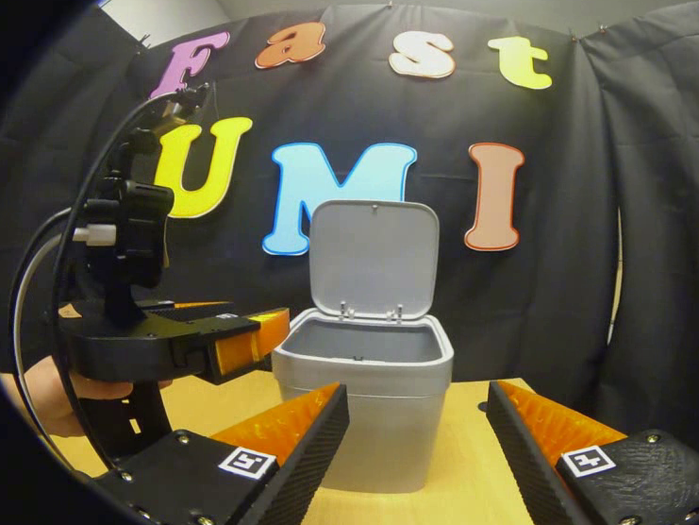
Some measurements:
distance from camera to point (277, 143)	0.674 m.
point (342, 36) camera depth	0.646 m.
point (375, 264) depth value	0.448 m.
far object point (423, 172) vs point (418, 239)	Point (423, 172).
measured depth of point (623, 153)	0.481 m.
